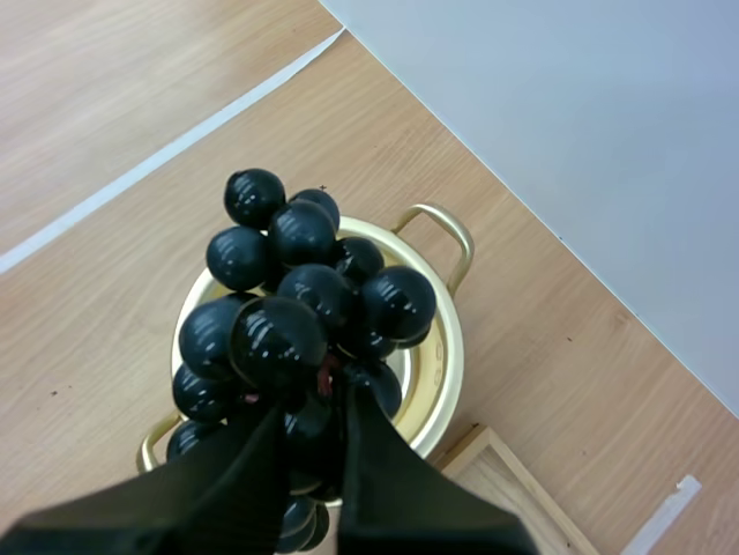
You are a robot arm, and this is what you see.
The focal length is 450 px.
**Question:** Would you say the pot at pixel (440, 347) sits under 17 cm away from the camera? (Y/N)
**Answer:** N

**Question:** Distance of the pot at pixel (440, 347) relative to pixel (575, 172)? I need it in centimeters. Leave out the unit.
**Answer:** 15.6

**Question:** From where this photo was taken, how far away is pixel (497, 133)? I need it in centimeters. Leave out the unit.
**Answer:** 34.3

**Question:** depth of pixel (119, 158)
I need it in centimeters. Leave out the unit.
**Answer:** 36.3

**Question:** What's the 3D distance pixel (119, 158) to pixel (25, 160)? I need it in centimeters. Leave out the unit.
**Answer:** 7.3

